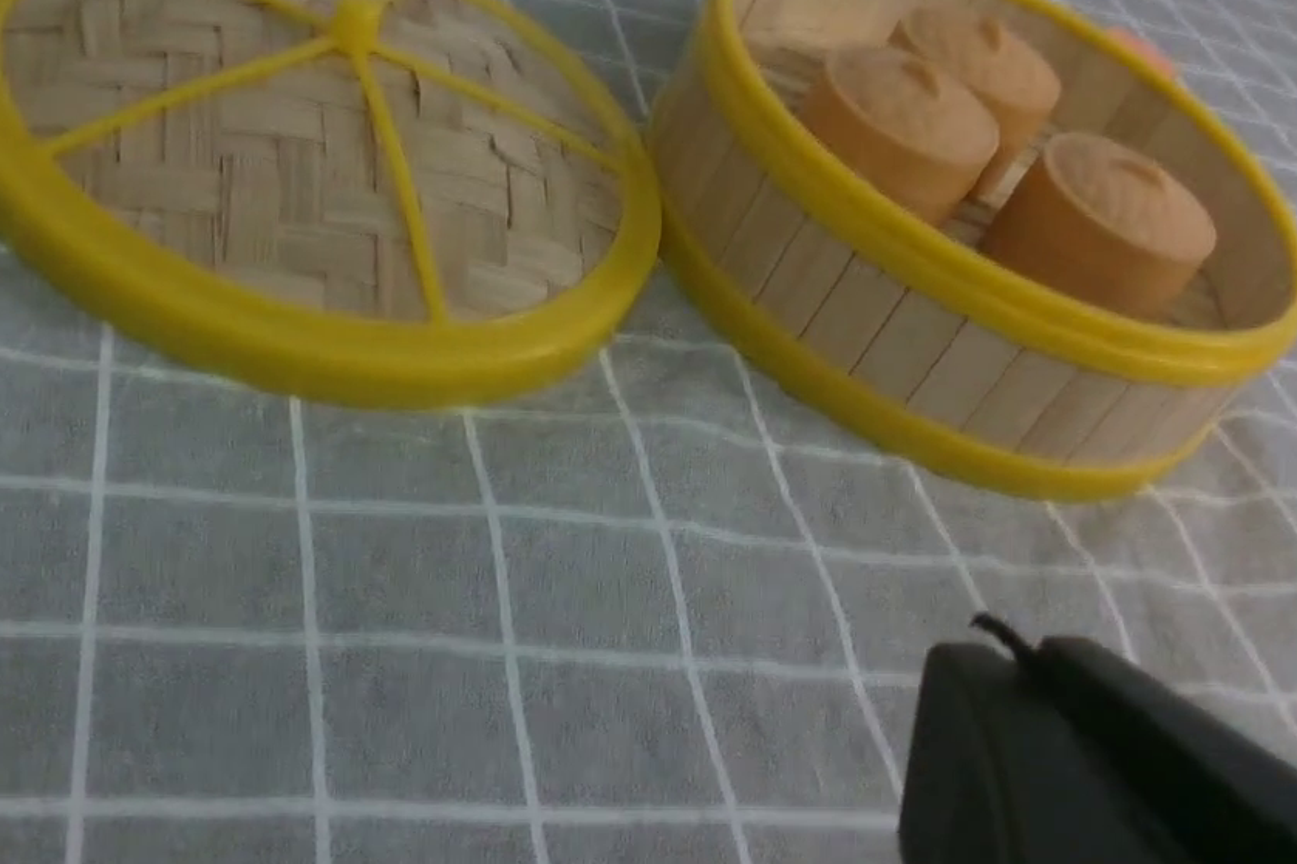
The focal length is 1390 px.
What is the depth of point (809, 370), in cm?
41.5
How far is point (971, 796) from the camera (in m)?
0.098
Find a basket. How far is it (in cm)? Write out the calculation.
Location: (1048, 396)
Edges: (684, 58), (1242, 384)
Size in the image = sqrt((1242 - 684)^2 + (384 - 58)^2) = 646 px
True size: about 19.0 cm
Depth = focal length * true size / size in the image = 1390 * 19.0 / 646 = 40.9 cm
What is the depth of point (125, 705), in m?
0.279
